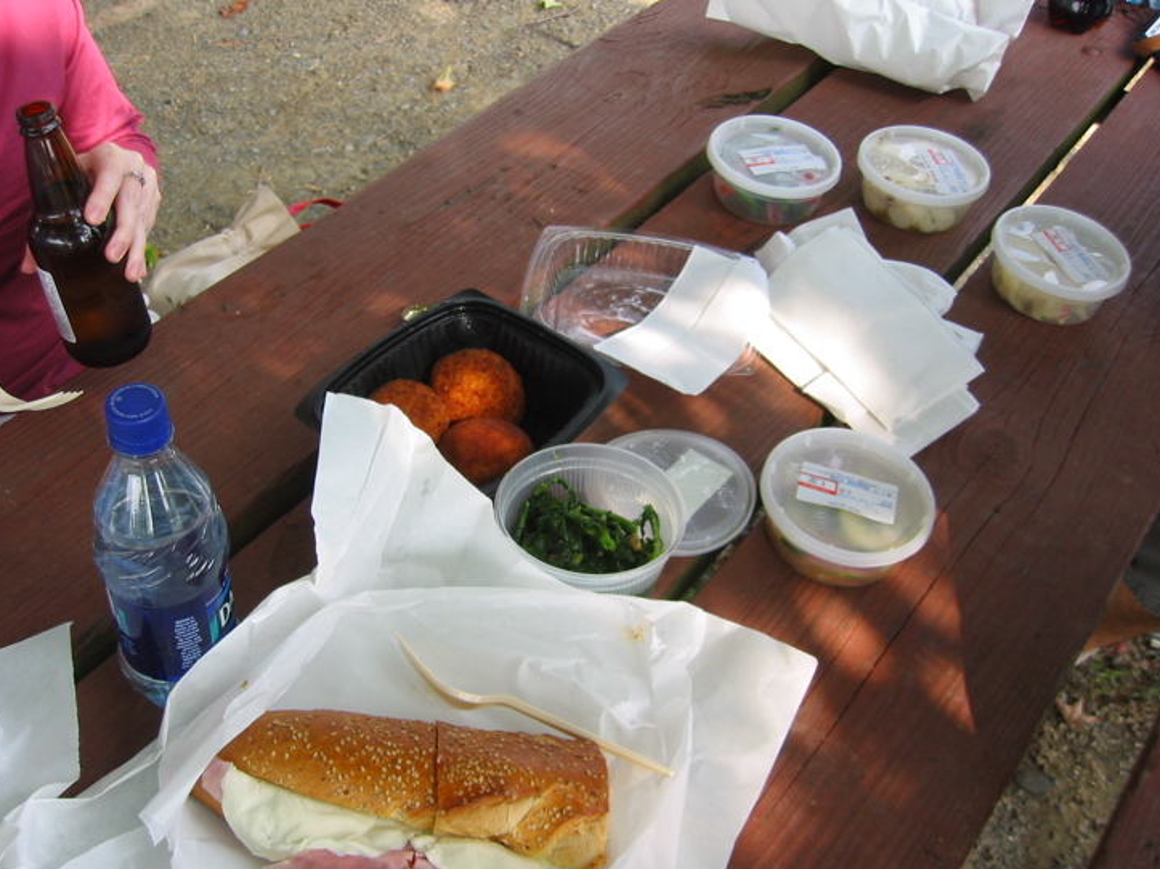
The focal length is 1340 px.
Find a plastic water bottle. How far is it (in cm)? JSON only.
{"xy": [158, 547], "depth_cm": 77.7}
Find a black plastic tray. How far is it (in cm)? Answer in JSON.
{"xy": [493, 329], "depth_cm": 97.1}
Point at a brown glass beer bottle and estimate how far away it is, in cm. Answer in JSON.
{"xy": [77, 252], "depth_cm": 91.9}
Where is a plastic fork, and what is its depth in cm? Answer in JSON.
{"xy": [530, 712], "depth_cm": 76.9}
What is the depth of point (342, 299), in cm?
105.8
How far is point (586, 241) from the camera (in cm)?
110.0
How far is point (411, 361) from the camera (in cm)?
95.7
